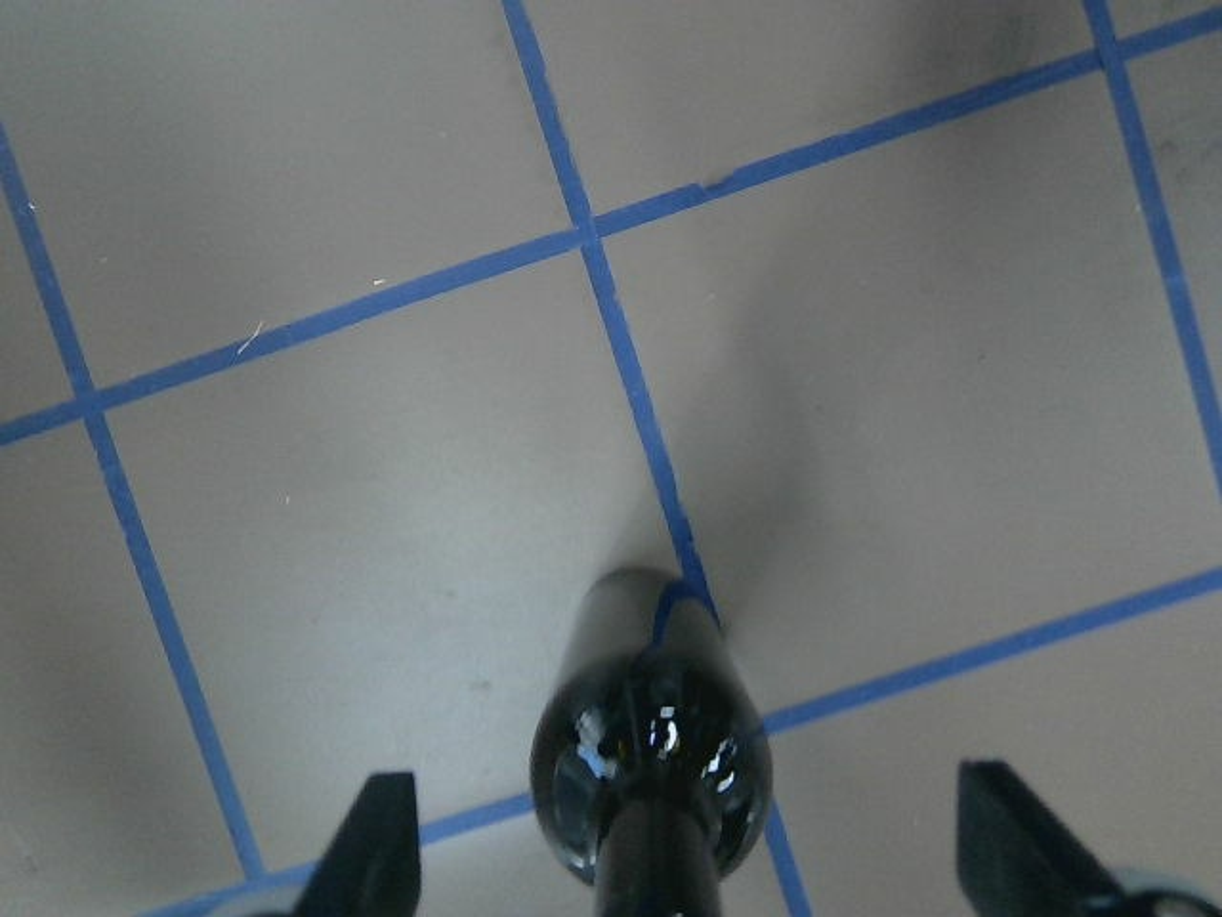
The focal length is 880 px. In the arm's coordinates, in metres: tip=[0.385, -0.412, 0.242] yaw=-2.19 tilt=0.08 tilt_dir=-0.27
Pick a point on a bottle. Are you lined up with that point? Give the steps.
Bottle: pixel (652, 759)
Spot straight below the gripper: (667, 646)
Offset right in the image ~ -0.006 m
Offset up in the image ~ -0.025 m
Image right, in the arm's axes = (cos(yaw), sin(yaw)) = (cos(-2.19), sin(-2.19)) = (-0.580, -0.814)
Image up, in the arm's axes = (-sin(yaw), cos(yaw)) = (0.814, -0.580)
Move = offset right * image right + offset up * image up = -0.006 * (-0.580, -0.814) + (-0.025) * (0.814, -0.580) = (-0.017, 0.019) m
Target = tip + move = (0.385, -0.412) + (-0.017, 0.019) = (0.368, -0.393) m
Distance to move = sqrt((-0.017)**2 + 0.019**2) = 0.025 m
Lined up (within 0.02 m)? 0.025 >= 0.02, so no
